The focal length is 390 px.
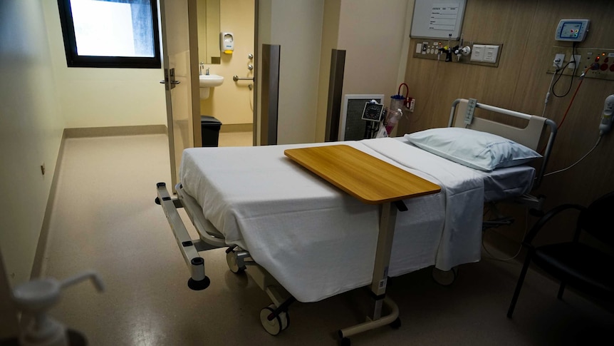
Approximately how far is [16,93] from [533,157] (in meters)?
3.18

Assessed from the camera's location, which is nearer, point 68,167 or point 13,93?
point 13,93

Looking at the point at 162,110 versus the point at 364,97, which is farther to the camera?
the point at 162,110

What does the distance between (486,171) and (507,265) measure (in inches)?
37.5

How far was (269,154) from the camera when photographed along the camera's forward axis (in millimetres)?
2139

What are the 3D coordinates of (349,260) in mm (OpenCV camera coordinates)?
(194, 400, 1773)

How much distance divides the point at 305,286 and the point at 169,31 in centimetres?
219

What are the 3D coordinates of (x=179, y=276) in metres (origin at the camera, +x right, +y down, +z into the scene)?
(-0.77, 0.62, 2.34)

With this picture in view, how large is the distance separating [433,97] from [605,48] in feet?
3.96

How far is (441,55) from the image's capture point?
3.04m

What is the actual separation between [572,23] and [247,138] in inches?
153

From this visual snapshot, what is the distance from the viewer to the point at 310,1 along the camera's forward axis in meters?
3.17

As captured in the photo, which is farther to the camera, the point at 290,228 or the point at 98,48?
the point at 98,48

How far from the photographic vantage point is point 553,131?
7.33ft

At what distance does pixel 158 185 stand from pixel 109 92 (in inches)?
131

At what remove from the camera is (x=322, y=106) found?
3412mm

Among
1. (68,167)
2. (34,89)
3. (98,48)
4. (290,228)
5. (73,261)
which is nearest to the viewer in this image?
(290,228)

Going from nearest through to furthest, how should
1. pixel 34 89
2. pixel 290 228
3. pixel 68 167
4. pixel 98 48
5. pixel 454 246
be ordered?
pixel 290 228, pixel 454 246, pixel 34 89, pixel 68 167, pixel 98 48

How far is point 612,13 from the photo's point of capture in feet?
6.88

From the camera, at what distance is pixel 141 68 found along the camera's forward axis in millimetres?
4895

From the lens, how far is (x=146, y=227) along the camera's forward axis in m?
2.89

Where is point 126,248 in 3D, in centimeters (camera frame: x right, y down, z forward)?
(-121, 51, 260)

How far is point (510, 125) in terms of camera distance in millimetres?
2660
